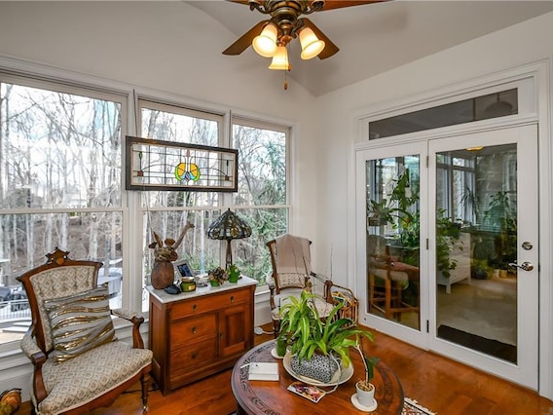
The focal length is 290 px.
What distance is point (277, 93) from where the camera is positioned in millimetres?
3674

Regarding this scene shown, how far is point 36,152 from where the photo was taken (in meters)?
2.28

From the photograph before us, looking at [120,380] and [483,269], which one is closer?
[120,380]

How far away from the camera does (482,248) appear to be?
266 cm

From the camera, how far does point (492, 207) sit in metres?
2.58

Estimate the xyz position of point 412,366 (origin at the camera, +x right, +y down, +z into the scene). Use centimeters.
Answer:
(125, 147, 267)

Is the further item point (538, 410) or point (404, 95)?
point (404, 95)

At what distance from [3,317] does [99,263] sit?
77cm

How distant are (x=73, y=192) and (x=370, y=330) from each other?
337cm

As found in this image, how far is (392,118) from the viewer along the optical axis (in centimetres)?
329

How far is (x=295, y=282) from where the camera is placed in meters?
3.39

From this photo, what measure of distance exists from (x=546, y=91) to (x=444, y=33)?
3.18 ft

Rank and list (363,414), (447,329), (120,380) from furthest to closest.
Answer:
1. (447,329)
2. (120,380)
3. (363,414)

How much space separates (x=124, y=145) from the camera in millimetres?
2593

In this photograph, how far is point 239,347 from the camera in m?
2.68

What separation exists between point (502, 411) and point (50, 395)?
2.95 m

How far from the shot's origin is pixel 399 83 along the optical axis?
10.4 ft

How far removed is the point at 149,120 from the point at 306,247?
85.1 inches

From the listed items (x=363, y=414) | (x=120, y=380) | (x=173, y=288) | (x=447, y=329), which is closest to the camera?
(x=363, y=414)

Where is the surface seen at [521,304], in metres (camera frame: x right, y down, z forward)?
(2.02, 0.80, 2.40)

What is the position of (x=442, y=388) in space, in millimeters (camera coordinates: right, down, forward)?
(1347, 1466, 2356)

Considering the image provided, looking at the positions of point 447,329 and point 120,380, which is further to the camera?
point 447,329

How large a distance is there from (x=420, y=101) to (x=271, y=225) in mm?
2165
